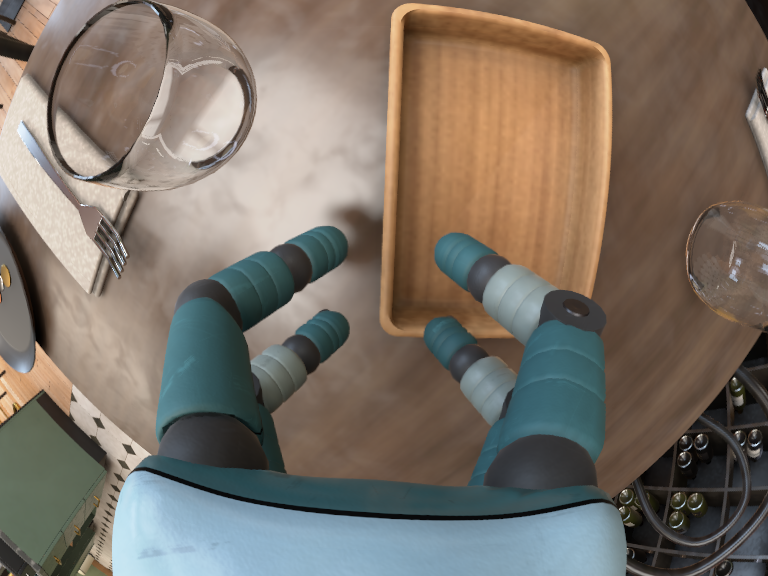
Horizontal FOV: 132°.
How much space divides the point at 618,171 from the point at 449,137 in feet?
0.39

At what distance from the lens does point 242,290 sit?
0.261 ft

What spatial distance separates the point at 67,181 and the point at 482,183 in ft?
0.96

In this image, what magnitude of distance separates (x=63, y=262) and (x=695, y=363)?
57.9 centimetres

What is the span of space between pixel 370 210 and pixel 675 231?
23.0 centimetres

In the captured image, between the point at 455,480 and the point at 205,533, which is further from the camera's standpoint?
the point at 455,480

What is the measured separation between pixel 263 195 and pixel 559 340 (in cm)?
17.2

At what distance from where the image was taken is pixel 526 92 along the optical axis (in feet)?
0.51

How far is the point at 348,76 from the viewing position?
15.9cm

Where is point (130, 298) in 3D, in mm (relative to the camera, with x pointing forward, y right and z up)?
(202, -192, -8)

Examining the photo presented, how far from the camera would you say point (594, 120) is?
142 millimetres

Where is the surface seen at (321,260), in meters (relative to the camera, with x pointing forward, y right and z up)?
(0.103, -0.020, 0.009)

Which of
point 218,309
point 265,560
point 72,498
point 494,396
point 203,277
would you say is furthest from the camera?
point 72,498

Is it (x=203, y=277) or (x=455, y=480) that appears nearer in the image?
(x=203, y=277)

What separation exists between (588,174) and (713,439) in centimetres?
154.5

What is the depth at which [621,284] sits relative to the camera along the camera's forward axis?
0.648 ft

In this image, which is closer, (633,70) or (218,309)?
(218,309)

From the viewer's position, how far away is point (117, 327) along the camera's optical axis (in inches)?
8.26

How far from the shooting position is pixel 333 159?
6.88 inches

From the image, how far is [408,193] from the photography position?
0.17 m

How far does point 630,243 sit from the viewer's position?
18.8 centimetres

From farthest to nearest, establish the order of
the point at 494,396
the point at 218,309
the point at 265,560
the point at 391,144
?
the point at 391,144, the point at 494,396, the point at 218,309, the point at 265,560

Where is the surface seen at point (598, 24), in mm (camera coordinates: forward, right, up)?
(140, 143, 176)
